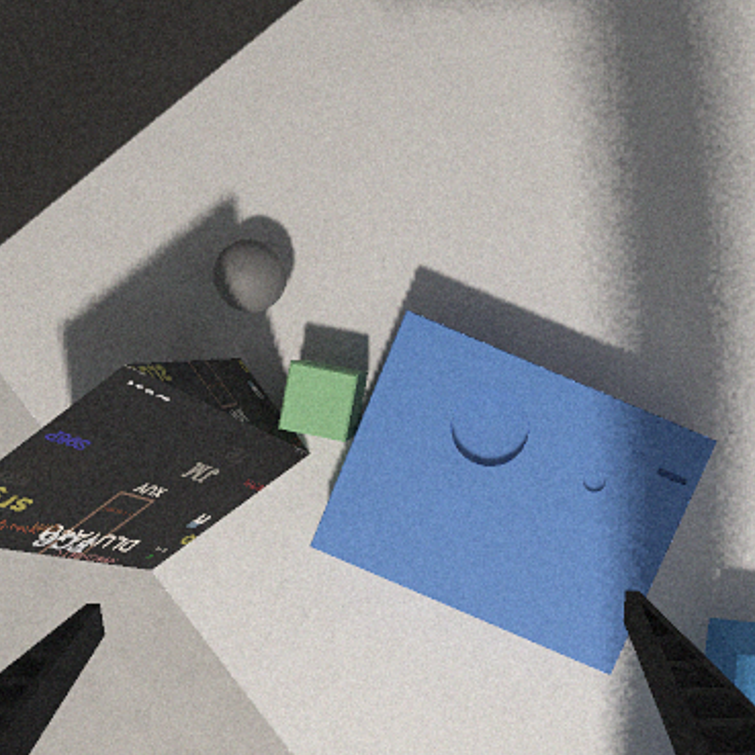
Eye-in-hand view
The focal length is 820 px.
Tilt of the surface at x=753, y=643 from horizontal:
90 degrees
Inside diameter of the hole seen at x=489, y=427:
4 centimetres
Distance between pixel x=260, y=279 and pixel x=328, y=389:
7 centimetres
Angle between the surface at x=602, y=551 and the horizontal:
0 degrees
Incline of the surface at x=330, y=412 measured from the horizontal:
0 degrees
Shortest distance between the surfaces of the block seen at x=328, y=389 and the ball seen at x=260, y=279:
4 centimetres
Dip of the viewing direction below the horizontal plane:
81 degrees
